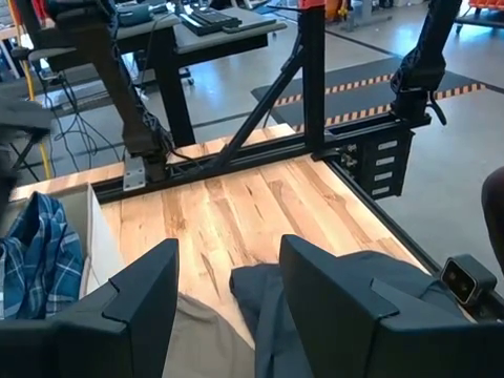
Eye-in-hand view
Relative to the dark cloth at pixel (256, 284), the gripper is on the left.
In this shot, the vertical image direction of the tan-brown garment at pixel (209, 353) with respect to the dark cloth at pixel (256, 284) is down.
